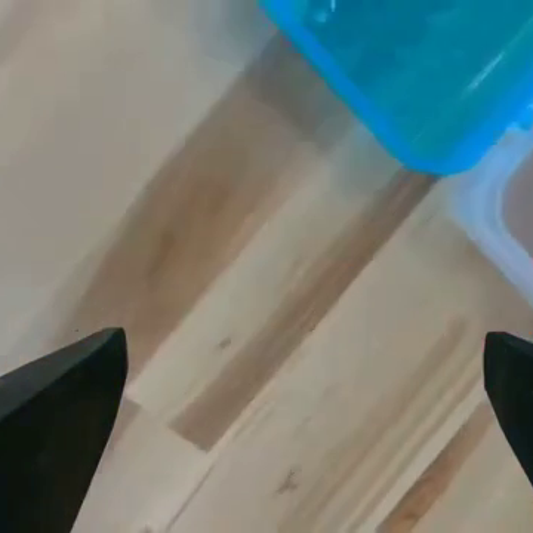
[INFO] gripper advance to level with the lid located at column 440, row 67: 11.6 cm
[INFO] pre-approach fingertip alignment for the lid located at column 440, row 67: 5.9 cm to the right; 6.7 cm up
